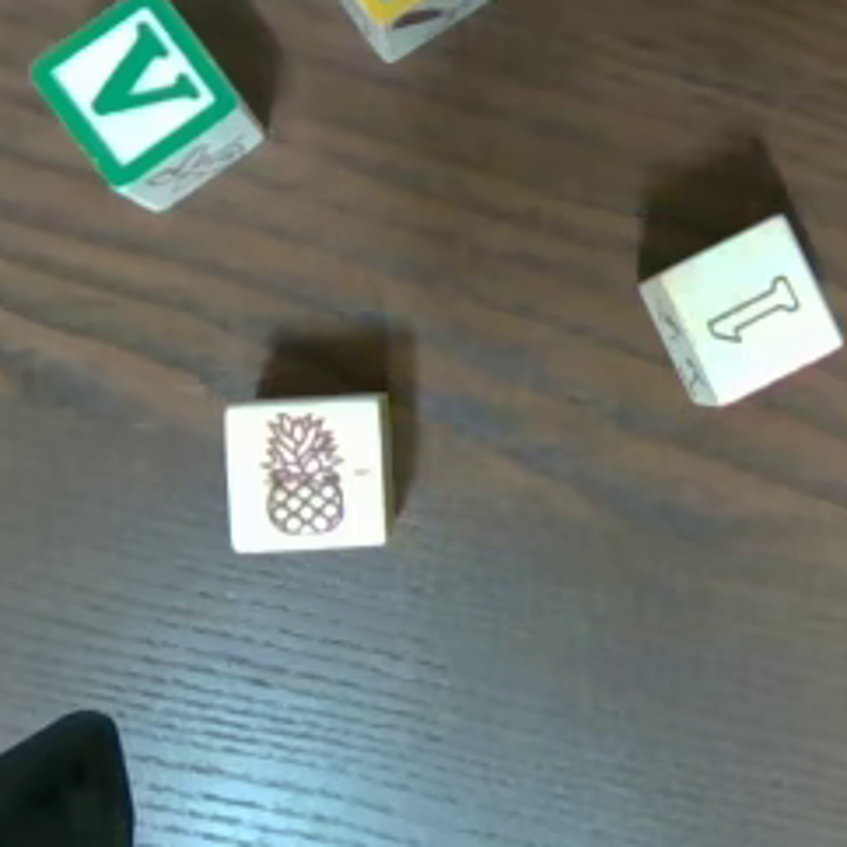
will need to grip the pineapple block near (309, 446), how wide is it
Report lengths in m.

Looks like 0.031 m.

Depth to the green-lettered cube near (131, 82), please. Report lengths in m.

It's roughly 0.219 m from the lens.

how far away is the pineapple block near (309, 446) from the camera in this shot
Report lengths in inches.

8.8 in.

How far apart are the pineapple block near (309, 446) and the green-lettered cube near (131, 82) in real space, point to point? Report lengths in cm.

I get 7.8 cm.

